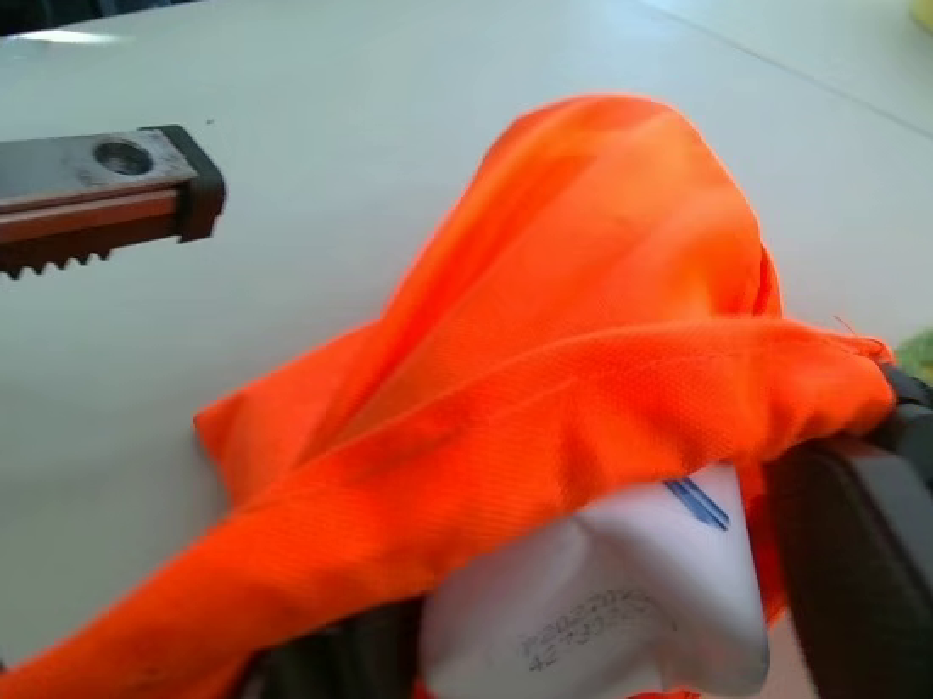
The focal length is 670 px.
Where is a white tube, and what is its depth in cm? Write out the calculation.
Position in the image: (594, 613)
Edges: (419, 642), (755, 575)
Apparent size = sqrt((755 - 419)^2 + (642 - 575)^2) = 343 px
Physical size ≈ 3.8 cm
Depth = focal length * physical size / apparent size = 670 * 3.8 / 343 = 7.4 cm
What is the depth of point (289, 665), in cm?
5.8
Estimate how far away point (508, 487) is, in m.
0.061
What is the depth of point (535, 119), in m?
0.124
